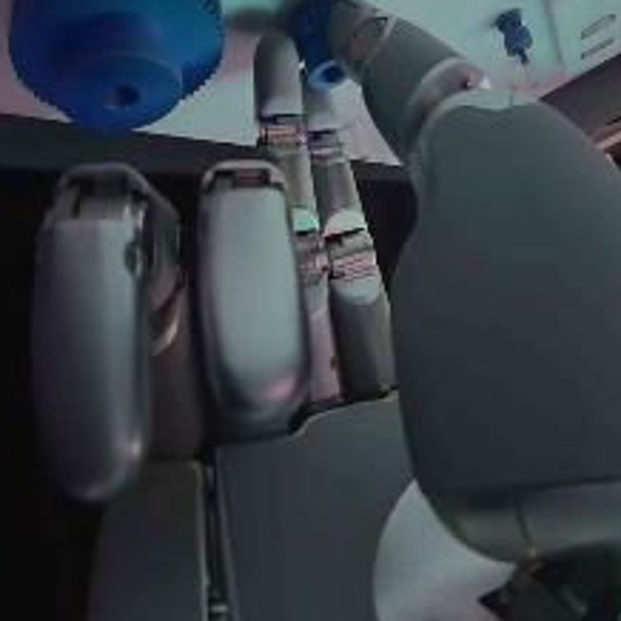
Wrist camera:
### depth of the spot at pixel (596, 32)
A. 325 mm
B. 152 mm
B. 152 mm

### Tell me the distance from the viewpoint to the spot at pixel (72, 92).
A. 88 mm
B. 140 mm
A. 88 mm

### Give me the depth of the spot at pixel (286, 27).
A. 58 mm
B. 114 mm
B. 114 mm

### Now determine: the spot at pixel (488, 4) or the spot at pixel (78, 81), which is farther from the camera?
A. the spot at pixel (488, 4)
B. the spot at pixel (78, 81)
A. the spot at pixel (488, 4)

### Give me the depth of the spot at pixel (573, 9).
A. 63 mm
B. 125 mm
B. 125 mm

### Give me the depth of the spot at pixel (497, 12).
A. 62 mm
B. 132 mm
B. 132 mm

